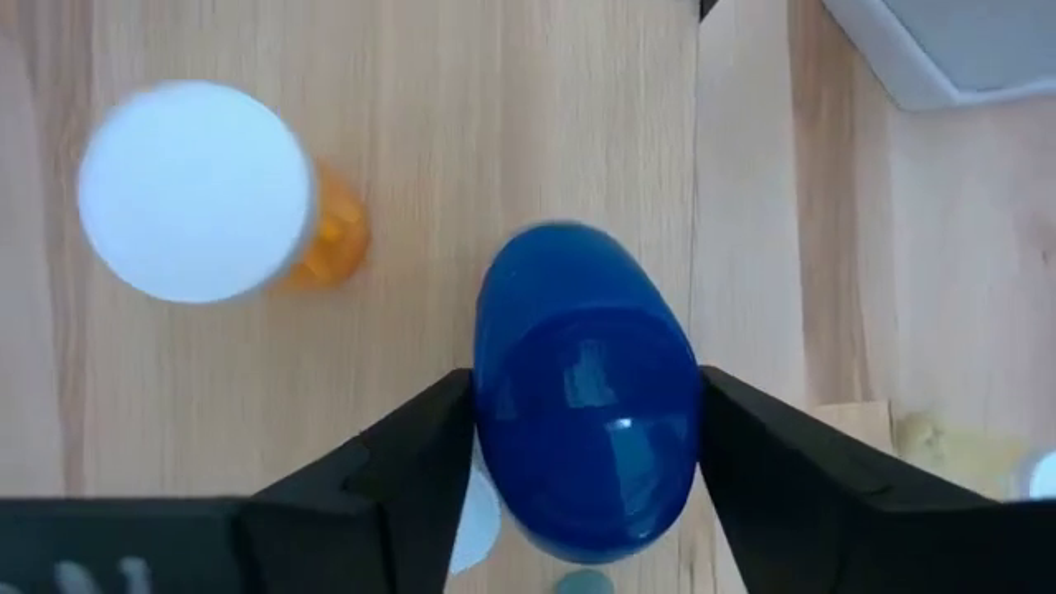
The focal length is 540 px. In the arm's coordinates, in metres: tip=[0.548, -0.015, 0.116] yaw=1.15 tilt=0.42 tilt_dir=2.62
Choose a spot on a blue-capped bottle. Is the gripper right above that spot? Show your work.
Blue-capped bottle: pixel (586, 405)
Going straight down, the gripper lands at: (585, 391)
Error right in the picture: about -0.002 m
Error up in the picture: about 0.000 m
Picture right, in the arm's axes = (cos(yaw), sin(yaw)) = (cos(1.15), sin(1.15)) = (0.408, 0.913)
Picture up, in the arm's axes = (-sin(yaw), cos(yaw)) = (-0.913, 0.408)
Move = error right * picture right + error up * picture up = -0.002 * (0.408, 0.913) + 0.000 * (-0.913, 0.408) = (-0.001, -0.002) m
Goal = tip + move = (0.548, -0.015) + (-0.001, -0.002) = (0.547, -0.017) m
Distance to move = sqrt((-0.001)^2 + (-0.002)^2) = 0.002 m
Lined up (within 0.02 m)? 0.002 < 0.02, so yes
